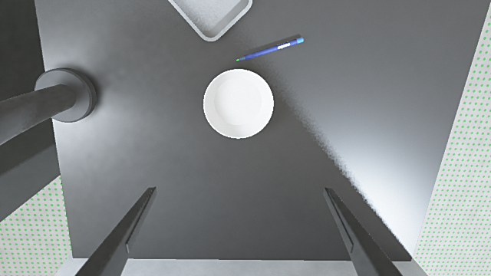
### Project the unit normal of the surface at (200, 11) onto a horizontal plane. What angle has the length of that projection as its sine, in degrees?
0°.

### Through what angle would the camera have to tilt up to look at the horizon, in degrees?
71°.

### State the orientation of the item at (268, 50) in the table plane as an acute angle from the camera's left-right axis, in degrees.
17°.

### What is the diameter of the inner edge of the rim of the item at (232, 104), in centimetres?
11.6 cm.

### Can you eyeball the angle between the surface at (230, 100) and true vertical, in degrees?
90°.

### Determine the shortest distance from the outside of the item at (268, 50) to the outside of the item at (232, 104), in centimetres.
2.0 cm.

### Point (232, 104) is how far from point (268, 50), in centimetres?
10.9 cm.

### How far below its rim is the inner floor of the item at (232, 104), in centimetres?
2.6 cm.

